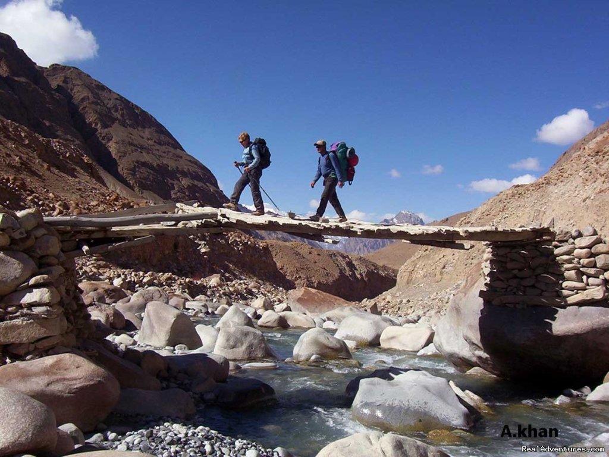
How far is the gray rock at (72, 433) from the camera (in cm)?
503.9
